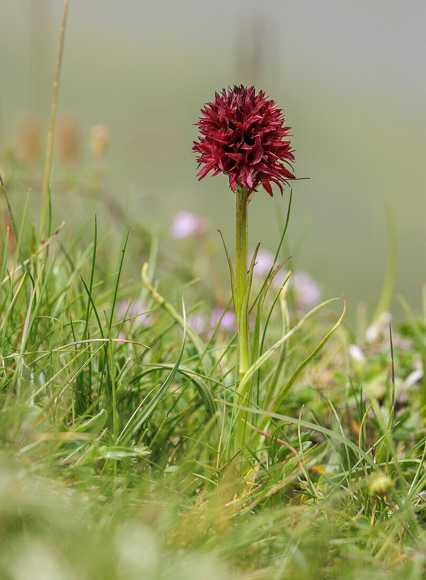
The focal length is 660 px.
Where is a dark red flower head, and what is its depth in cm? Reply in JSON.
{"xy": [244, 140], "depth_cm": 16.0}
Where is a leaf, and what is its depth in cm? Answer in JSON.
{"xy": [156, 398], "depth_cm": 16.5}
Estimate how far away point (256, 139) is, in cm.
15.8
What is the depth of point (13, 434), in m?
0.144
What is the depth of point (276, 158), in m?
0.161
